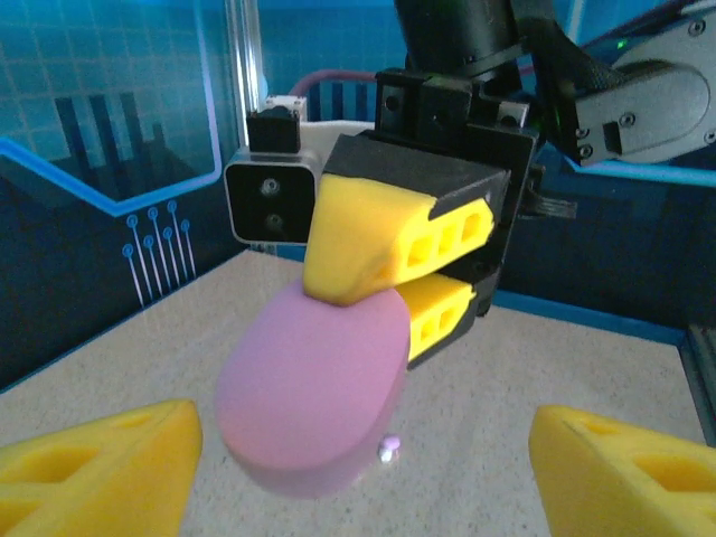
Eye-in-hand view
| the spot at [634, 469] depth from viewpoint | 6.2 cm |
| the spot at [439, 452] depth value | 41.7 cm |
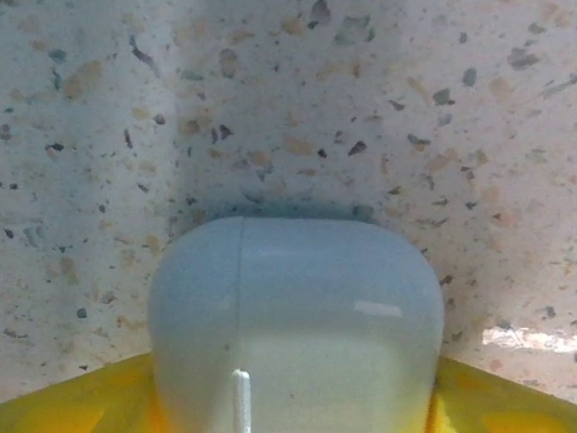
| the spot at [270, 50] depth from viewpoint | 7.0 cm |
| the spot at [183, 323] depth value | 6.5 cm |
